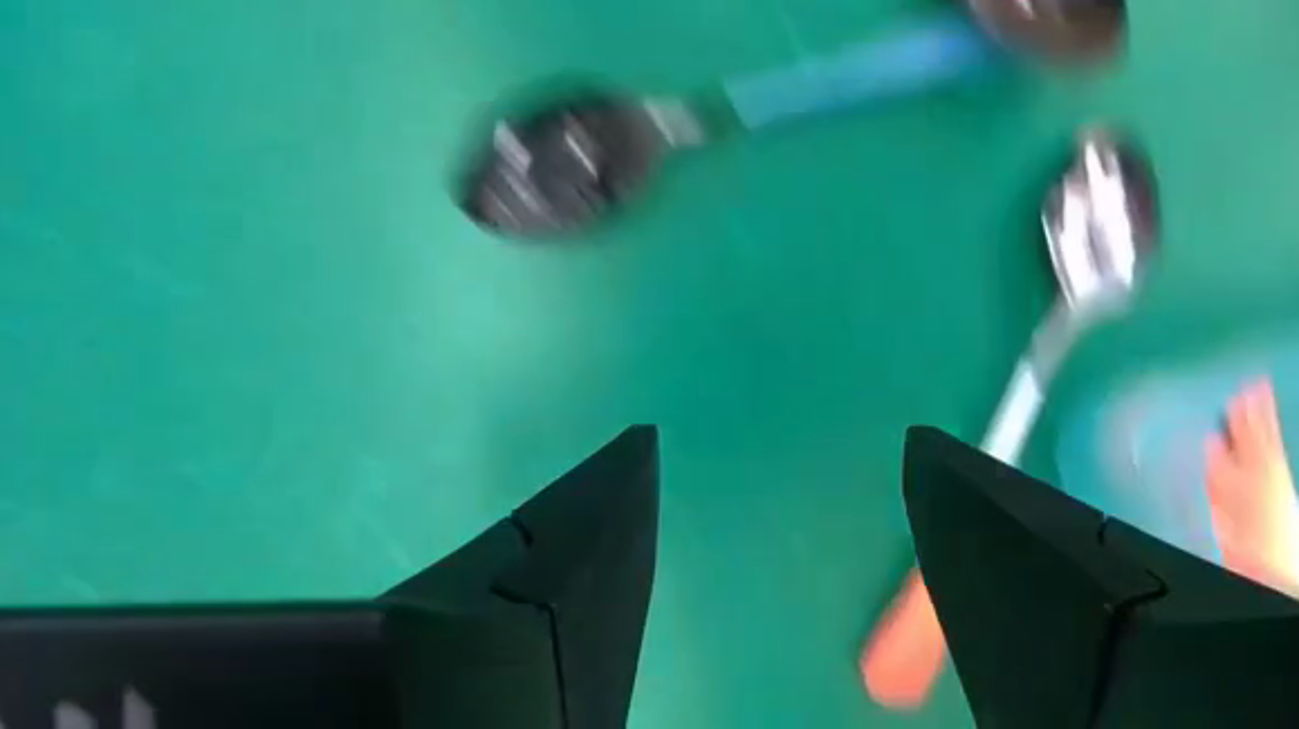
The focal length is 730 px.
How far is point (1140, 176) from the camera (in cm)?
19.3
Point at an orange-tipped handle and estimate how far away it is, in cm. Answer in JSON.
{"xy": [905, 653], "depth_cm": 18.7}
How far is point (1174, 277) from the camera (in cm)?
19.9
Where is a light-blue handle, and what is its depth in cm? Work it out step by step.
Pixel: (916, 59)
Edges: (736, 111), (985, 36)
Apparent span = √((985 - 736)² + (111 - 36)²) = 260 px
Real span ≈ 7.0 cm
Distance = focal length · real span / apparent span = 730 · 7.0 / 260 = 19.7 cm
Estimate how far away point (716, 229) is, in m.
0.19
